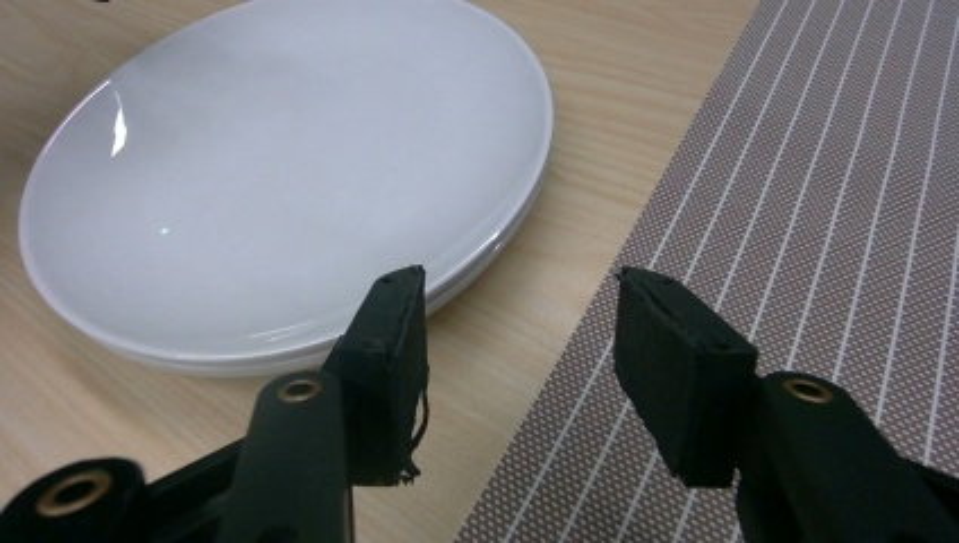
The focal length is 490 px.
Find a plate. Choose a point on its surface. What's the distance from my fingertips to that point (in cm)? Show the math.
Where the fingertips would meet: at (517, 299), depth ≈ 11.2 cm
Plate: at (281, 170), depth ≈ 21.5 cm
Forward = object depth - fingertip depth = 21.5 - 11.2 = 10.3 cm
Right of the fingertips ≈ -9.5 cm
Down from the fingertips ≈ -5.0 cm
Straight-line distance = √(forward² + right² + down²) = √(10.3² + (-9.5)² + (-5.0)²) = 14.9 cm
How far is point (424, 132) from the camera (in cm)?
21.8
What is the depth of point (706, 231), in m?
0.185
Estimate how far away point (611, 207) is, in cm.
19.6
